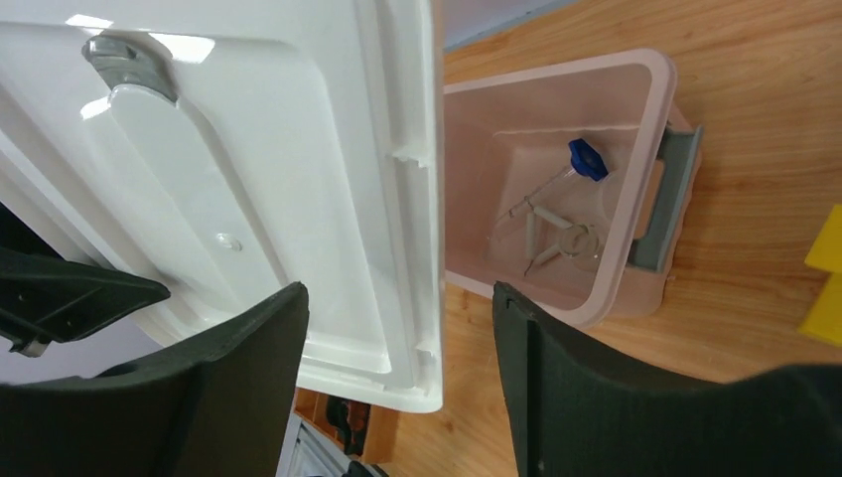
### Which direction should the grey handle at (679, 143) be nudged, right or left, to bring it sideways toward the white lid in the picture? Return JSON.
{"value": "left"}

### If the camera's near clipping plane were pushed steadily outward, which of the white lid or the grey handle would get clipped first? Return JSON.
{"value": "the white lid"}

### Taking x as the pixel column, increasing rightward, which object would argmin over x return: the white lid or the blue clip? Return JSON.
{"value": "the white lid"}

